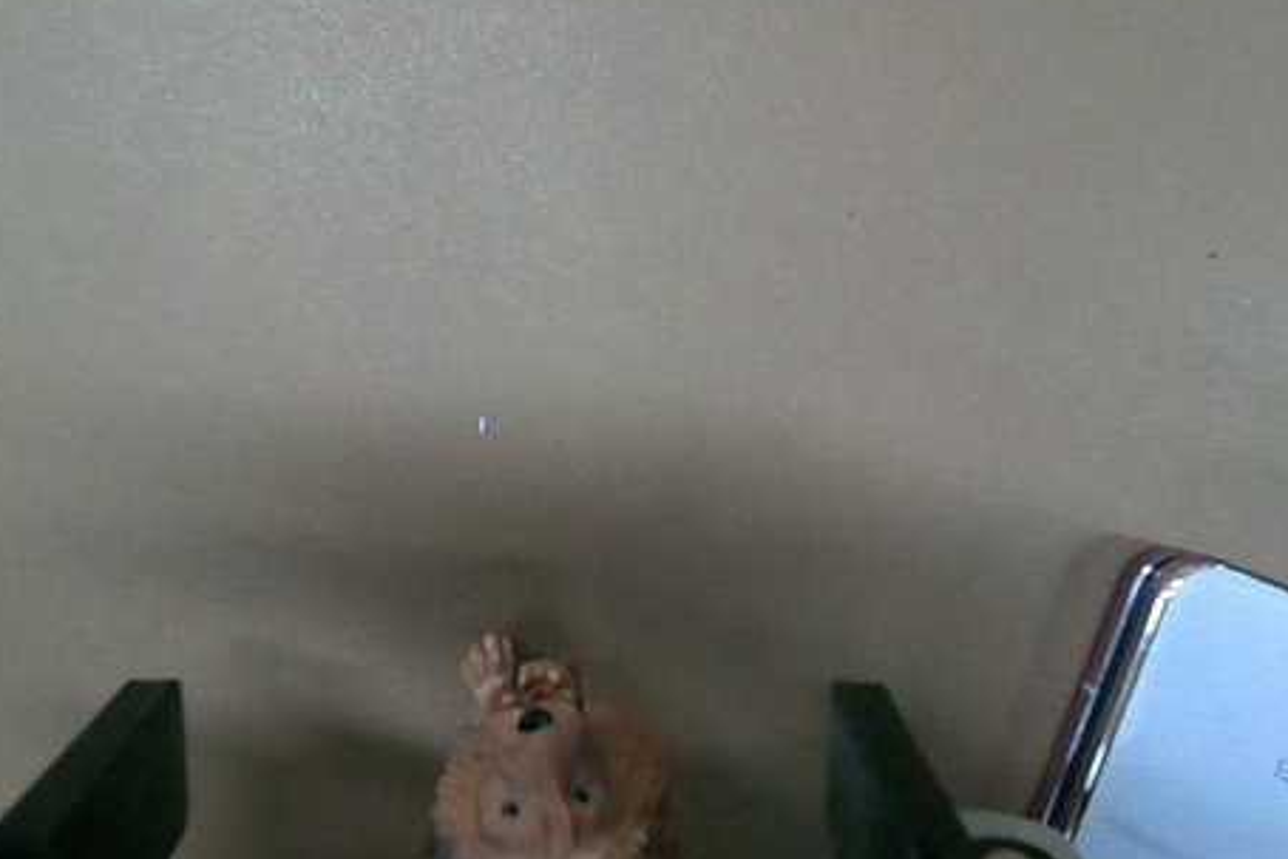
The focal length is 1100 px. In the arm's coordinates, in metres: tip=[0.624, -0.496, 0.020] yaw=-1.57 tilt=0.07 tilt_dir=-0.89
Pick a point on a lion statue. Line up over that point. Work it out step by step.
Lion statue: pixel (529, 806)
Where the gripper would land: (510, 708)
Gap right in the image ≈ 0.003 m
Gap up in the image ≈ 0.006 m, after correcting for the viewing angle (in raw pixels, the point is below the landing spot)
Image right, in the arm's axes = (cos(yaw), sin(yaw)) = (cos(-1.57), sin(-1.57)) = (0.001, -1.000)
Image up, in the arm's axes = (-sin(yaw), cos(yaw)) = (1.000, 0.001)
Move = gap right × image right + gap up × image up = 0.003 × (0.001, -1.000) + 0.006 × (1.000, 0.001) = (0.006, -0.003) m
Goal = tip + move = (0.624, -0.496) + (0.006, -0.003) = (0.630, -0.499) m
Distance to move = √(0.006² + (-0.003)²) = 0.007 m
Lined up before moving (within 0.02 m)? 0.007 < 0.02, so yes
